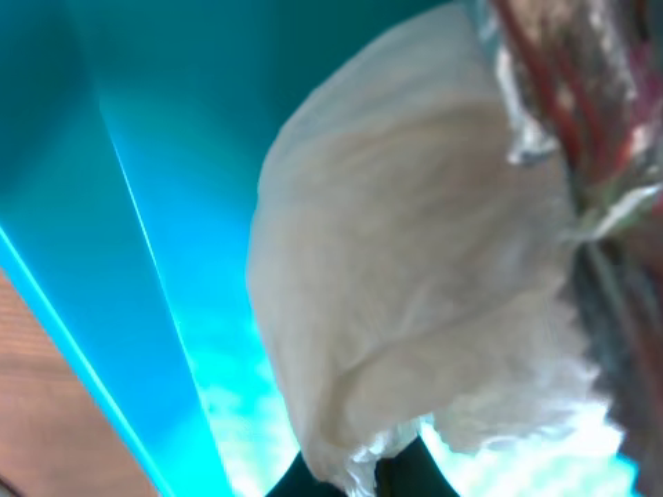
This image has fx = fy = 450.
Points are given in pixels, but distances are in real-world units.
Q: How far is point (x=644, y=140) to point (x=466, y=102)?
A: 2.9 cm
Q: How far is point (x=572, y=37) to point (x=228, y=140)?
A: 5.3 cm
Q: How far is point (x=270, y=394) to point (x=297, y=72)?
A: 9.1 cm
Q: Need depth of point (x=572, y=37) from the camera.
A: 5.8 cm
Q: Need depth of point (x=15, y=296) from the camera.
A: 10.7 cm
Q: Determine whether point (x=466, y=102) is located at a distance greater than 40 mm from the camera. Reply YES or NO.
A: YES
